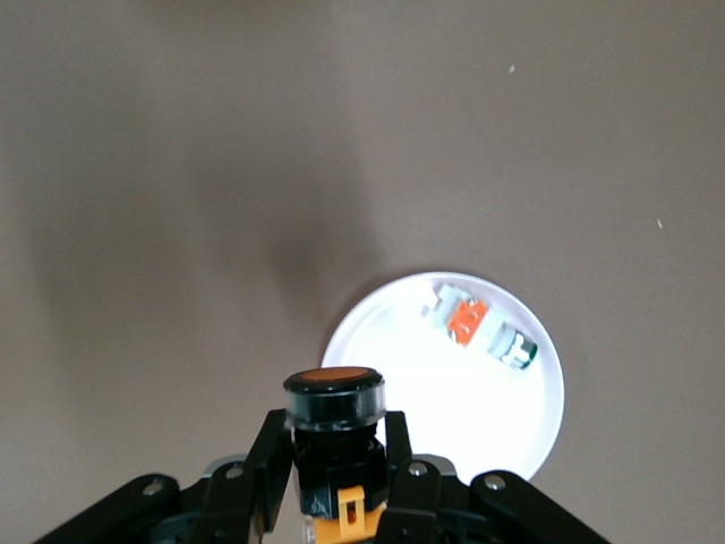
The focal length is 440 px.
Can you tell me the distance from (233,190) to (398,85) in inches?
6.11

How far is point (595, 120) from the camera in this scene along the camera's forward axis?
340mm

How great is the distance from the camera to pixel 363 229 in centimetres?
34.8

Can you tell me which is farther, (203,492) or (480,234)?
(480,234)

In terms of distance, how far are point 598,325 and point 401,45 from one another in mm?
270

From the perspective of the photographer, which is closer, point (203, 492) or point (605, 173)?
point (203, 492)

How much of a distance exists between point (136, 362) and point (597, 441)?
0.377 m

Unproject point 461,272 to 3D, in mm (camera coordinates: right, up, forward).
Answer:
(76, 1, 347)

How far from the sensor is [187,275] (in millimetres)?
354

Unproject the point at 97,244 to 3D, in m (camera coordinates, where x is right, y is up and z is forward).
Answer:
(-0.218, 0.024, 0.356)

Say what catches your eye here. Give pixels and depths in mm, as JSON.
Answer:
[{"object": "plate", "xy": [453, 425], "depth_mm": 344}, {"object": "switch", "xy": [331, 391], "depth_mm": 131}]

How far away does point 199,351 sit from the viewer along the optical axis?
0.355 meters

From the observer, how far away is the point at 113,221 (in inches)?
13.97

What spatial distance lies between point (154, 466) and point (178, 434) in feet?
0.111

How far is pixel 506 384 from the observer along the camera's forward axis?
0.342 m

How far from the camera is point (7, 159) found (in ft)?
1.170

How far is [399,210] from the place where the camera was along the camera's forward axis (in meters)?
0.347
